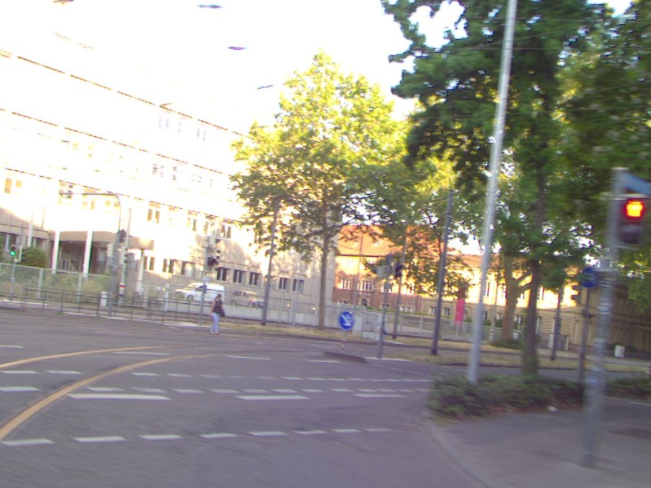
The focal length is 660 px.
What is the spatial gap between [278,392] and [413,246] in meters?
35.1

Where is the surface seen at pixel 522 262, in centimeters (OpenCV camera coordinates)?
(441, 42, 1499)

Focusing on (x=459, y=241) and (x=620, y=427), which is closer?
(x=620, y=427)

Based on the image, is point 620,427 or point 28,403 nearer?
point 28,403

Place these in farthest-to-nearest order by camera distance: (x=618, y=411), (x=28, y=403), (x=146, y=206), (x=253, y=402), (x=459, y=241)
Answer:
(x=146, y=206)
(x=459, y=241)
(x=618, y=411)
(x=253, y=402)
(x=28, y=403)

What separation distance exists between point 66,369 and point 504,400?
8114mm

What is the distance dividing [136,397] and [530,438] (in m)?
5.91

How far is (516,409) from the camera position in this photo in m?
12.3

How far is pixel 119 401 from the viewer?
8.74 meters

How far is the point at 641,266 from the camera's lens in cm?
1929

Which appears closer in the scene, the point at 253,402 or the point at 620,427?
the point at 253,402

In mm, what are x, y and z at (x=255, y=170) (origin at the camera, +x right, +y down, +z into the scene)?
(-3649, -3590, 34158)

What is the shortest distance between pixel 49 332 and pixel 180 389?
37.1ft

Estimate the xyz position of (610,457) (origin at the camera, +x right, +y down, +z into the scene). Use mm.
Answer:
(3843, 2784, 8812)

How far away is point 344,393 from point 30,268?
37.7m

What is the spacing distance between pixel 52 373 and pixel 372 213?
3037 cm

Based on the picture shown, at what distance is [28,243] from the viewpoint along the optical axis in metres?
49.9

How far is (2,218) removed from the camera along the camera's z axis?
182 feet

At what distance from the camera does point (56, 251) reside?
56.8m

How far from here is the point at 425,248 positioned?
46689 millimetres

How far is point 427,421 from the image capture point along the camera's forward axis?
10597 millimetres

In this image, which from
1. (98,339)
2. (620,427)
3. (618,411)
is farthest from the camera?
(98,339)

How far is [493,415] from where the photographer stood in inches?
464
